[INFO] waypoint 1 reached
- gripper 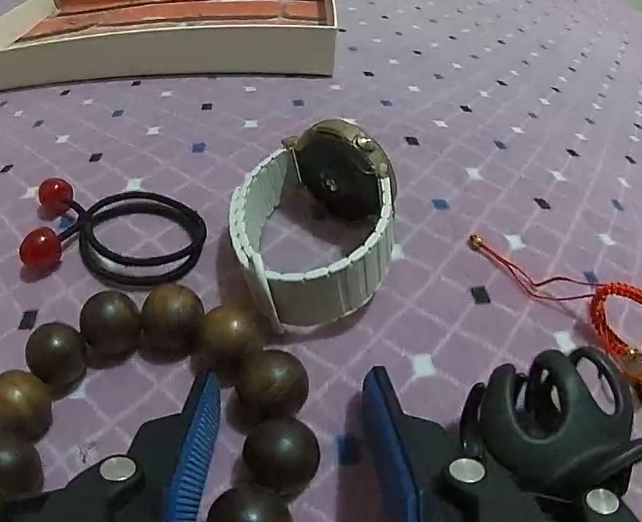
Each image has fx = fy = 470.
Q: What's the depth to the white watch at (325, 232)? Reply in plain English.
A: The scene depth at the white watch at (325, 232) is 0.178 metres.
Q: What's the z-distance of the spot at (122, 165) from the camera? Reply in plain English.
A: The camera is separated from the spot at (122, 165) by 0.206 metres.
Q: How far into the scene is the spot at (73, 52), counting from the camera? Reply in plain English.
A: The scene depth at the spot at (73, 52) is 0.269 metres.
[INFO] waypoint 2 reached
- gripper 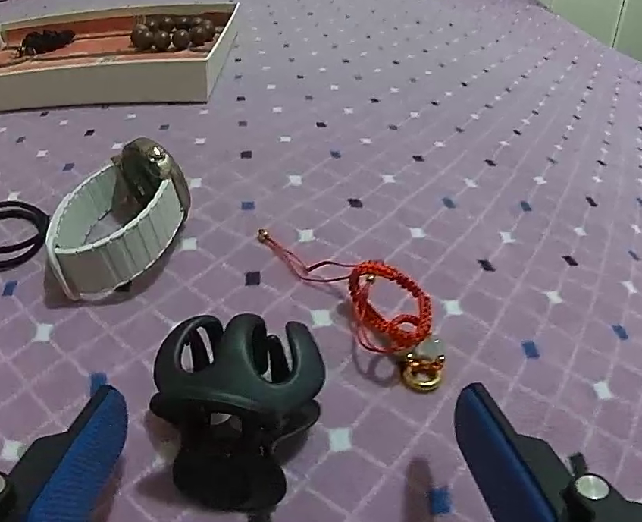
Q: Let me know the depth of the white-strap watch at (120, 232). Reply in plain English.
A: The distance from the camera to the white-strap watch at (120, 232) is 0.157 metres.
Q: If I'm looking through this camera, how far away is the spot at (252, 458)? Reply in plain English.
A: Along the camera's viewing axis, the spot at (252, 458) is 0.113 metres out.
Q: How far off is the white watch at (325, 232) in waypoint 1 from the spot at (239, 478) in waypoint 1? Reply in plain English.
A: Going straight from the spot at (239, 478) in waypoint 1 to the white watch at (325, 232) in waypoint 1 covers 0.098 metres.
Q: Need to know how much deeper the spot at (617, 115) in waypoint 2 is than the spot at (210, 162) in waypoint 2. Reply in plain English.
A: From the viewpoint, the spot at (617, 115) in waypoint 2 is farther than the spot at (210, 162) in waypoint 2 by approximately 0.171 metres.
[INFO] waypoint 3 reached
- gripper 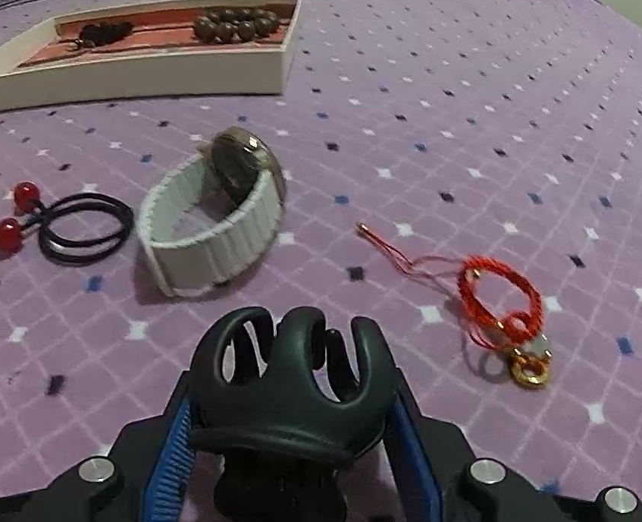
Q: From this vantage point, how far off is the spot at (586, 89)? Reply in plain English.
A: Judging by eye, the spot at (586, 89) is 0.387 metres from the camera.
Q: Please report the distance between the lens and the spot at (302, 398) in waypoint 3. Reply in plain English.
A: The spot at (302, 398) in waypoint 3 sits 0.092 metres from the camera.
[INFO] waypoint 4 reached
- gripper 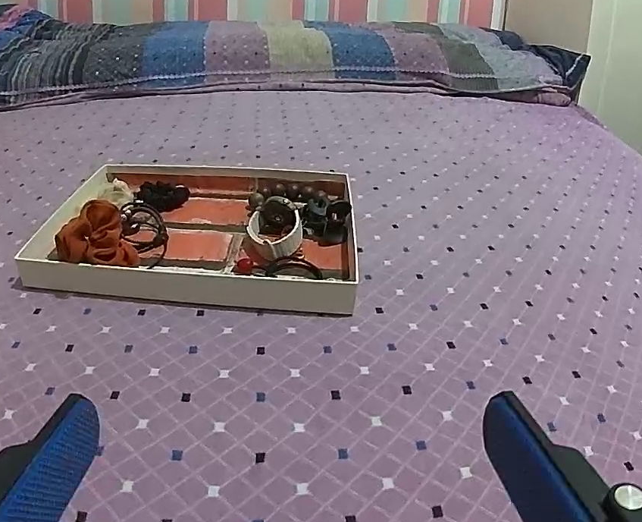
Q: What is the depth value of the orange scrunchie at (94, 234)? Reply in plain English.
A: The camera's distance to the orange scrunchie at (94, 234) comes out to 0.391 metres.
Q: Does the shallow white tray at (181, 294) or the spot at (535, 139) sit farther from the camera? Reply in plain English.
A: Of the shallow white tray at (181, 294) and the spot at (535, 139), the one farther from the camera is the spot at (535, 139).
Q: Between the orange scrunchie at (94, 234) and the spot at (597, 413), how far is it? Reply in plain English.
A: The vector from the spot at (597, 413) to the orange scrunchie at (94, 234) has a length of 0.458 metres.
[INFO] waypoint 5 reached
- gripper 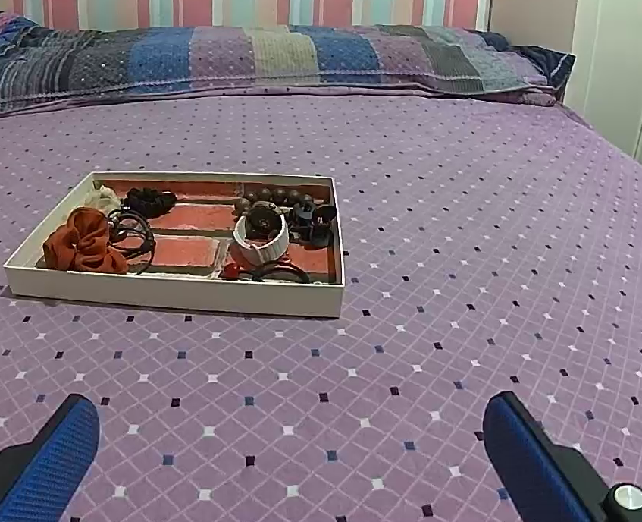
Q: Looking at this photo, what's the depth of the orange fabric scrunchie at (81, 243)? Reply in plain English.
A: The camera sees the orange fabric scrunchie at (81, 243) at a depth of 0.388 metres.
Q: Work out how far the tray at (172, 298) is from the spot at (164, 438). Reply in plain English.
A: Straight-line distance, the tray at (172, 298) to the spot at (164, 438): 0.145 metres.
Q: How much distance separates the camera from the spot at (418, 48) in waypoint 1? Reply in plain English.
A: The scene depth at the spot at (418, 48) in waypoint 1 is 0.355 metres.
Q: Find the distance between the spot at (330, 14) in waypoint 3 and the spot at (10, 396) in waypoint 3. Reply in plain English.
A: The segment joining the spot at (330, 14) in waypoint 3 and the spot at (10, 396) in waypoint 3 has a length of 0.543 metres.
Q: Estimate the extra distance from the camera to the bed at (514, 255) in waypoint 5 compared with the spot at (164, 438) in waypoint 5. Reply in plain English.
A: Behind the spot at (164, 438) in waypoint 5, at a greater camera distance, sits the bed at (514, 255) in waypoint 5, by 0.241 metres.
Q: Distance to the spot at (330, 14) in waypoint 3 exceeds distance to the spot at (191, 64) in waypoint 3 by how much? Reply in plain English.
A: Behind the spot at (191, 64) in waypoint 3, at a greater camera distance, sits the spot at (330, 14) in waypoint 3, by 0.215 metres.
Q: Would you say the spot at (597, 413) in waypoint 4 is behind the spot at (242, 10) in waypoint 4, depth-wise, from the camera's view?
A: no
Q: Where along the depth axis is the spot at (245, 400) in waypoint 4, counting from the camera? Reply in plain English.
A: The depth of the spot at (245, 400) in waypoint 4 is 0.314 metres.
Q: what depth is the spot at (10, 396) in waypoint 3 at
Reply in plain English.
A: The range from the camera to the spot at (10, 396) in waypoint 3 is 0.132 metres.
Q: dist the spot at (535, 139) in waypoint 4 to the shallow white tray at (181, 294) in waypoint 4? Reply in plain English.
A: As the crow flies, the spot at (535, 139) in waypoint 4 to the shallow white tray at (181, 294) in waypoint 4 is 0.843 metres.
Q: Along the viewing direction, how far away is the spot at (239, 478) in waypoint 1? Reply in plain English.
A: The depth of the spot at (239, 478) in waypoint 1 is 0.109 metres.
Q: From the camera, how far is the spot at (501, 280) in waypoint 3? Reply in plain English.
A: The spot at (501, 280) in waypoint 3 lies at roughly 0.182 metres from the camera.
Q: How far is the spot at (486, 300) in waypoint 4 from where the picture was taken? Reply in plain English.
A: The camera sees the spot at (486, 300) in waypoint 4 at a depth of 0.436 metres.
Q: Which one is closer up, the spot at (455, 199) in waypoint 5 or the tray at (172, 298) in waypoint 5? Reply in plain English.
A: Between the spot at (455, 199) in waypoint 5 and the tray at (172, 298) in waypoint 5, the one more in the foreground is the tray at (172, 298) in waypoint 5.
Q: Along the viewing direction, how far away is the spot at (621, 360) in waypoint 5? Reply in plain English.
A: From where the picture was taken, the spot at (621, 360) in waypoint 5 is about 0.369 metres away.
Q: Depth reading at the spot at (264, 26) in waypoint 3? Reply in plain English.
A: Looking through the camera, the spot at (264, 26) in waypoint 3 is about 0.437 metres away.
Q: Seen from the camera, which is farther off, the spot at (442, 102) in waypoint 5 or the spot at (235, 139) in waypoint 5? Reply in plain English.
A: Of the pair the spot at (442, 102) in waypoint 5 and the spot at (235, 139) in waypoint 5, the one farther out is the spot at (442, 102) in waypoint 5.
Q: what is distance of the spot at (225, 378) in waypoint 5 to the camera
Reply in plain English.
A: The estimated depth of the spot at (225, 378) in waypoint 5 from the camera is 0.336 metres.
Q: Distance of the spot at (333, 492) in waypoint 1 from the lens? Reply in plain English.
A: From where the picture was taken, the spot at (333, 492) in waypoint 1 is about 0.108 metres away.
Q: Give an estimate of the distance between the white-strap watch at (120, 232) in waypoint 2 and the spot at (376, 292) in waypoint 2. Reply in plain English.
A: As the crow flies, the white-strap watch at (120, 232) in waypoint 2 to the spot at (376, 292) in waypoint 2 is 0.100 metres.
